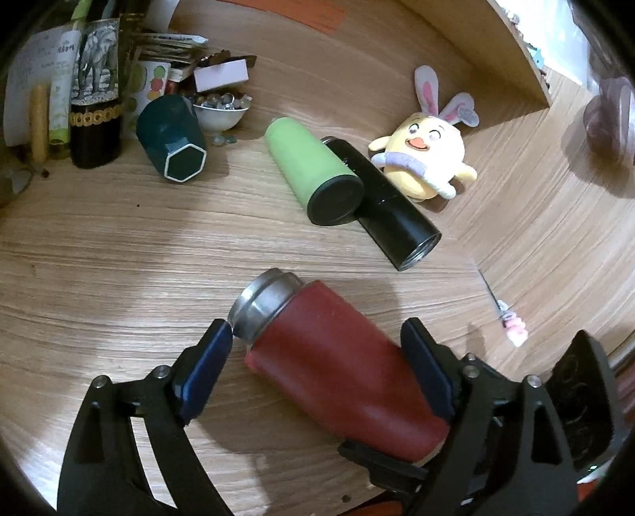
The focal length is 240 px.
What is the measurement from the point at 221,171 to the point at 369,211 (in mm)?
179

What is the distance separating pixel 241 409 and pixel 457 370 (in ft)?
0.37

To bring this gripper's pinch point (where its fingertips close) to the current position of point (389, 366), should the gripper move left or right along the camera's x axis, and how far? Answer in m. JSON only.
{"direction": "right", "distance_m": 0.034}

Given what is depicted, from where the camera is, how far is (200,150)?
19.5 centimetres

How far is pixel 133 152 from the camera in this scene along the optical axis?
0.21 metres

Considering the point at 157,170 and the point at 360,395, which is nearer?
the point at 360,395

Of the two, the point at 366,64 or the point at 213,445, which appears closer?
the point at 213,445

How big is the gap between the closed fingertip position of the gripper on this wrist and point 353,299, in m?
0.09

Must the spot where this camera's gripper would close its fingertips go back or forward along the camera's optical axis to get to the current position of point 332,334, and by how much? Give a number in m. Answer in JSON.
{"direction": "back", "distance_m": 0.021}

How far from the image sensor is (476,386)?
6.0 centimetres

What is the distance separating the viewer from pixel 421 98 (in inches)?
15.55

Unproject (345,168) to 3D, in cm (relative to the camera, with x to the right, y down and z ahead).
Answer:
(2.9, -9.0, 23.4)

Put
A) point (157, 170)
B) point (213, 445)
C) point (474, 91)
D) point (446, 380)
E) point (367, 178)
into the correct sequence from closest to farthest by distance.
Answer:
point (446, 380), point (213, 445), point (157, 170), point (367, 178), point (474, 91)

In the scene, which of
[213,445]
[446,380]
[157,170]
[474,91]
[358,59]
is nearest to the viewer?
[446,380]

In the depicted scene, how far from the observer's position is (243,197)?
0.795ft

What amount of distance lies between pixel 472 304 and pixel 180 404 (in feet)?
1.20

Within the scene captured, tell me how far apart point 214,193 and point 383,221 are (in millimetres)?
181

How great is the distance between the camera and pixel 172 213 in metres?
0.18

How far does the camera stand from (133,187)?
0.18m

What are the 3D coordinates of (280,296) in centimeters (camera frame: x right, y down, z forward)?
(-1.8, 1.9, 11.9)

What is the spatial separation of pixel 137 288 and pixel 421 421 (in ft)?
0.60

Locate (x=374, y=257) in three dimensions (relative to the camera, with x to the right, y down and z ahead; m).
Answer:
(0.064, 0.000, 0.270)

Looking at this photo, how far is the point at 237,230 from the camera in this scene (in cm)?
20.8

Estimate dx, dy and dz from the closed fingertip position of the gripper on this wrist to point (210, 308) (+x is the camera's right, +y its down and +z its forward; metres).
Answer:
(-0.071, -0.001, 0.018)

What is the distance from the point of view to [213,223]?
0.20 metres

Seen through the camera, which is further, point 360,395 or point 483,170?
point 483,170

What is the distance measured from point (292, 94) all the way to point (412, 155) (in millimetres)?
241
